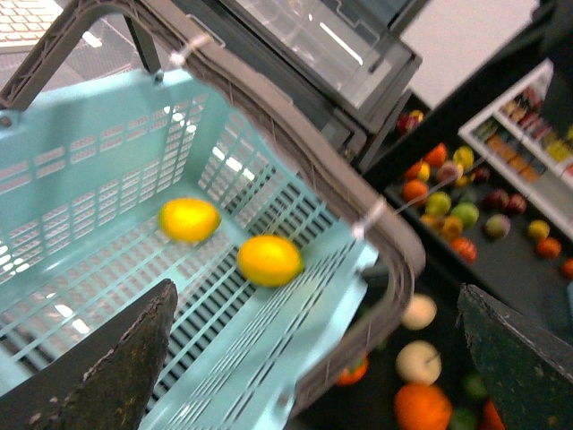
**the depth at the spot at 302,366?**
Approximately 24.1 cm.

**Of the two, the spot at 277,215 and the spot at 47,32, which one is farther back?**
The spot at 277,215.

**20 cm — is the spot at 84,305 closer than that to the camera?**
No.

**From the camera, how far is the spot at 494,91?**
Approximately 66.2 cm.

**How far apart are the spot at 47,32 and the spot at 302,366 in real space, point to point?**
Approximately 27.5 cm.

